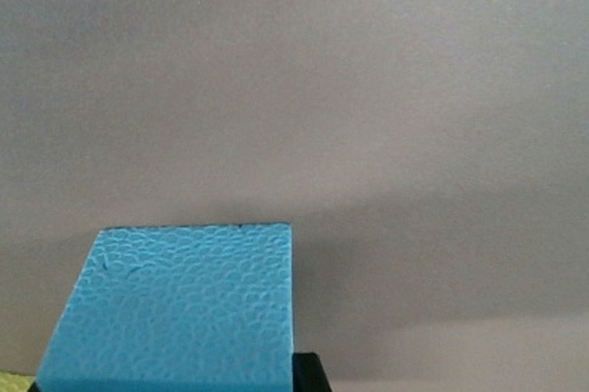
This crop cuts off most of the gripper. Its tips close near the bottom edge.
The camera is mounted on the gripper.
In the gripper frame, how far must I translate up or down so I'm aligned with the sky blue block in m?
up 0.019 meters
